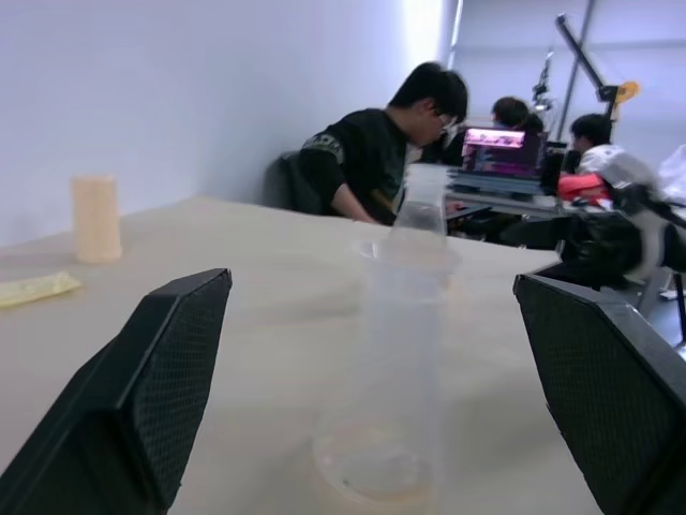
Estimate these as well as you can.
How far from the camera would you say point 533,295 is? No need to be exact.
10 cm
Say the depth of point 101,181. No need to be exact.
49 cm
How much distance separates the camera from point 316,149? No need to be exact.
107 cm
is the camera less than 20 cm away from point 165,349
Yep
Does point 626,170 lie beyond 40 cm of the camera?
Nope
